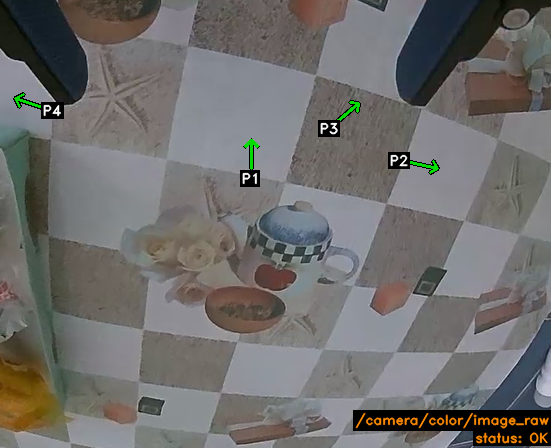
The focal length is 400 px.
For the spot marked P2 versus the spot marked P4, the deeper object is the spot marked P2.
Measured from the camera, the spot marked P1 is 20.5cm away.
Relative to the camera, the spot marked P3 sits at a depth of 20.4cm.
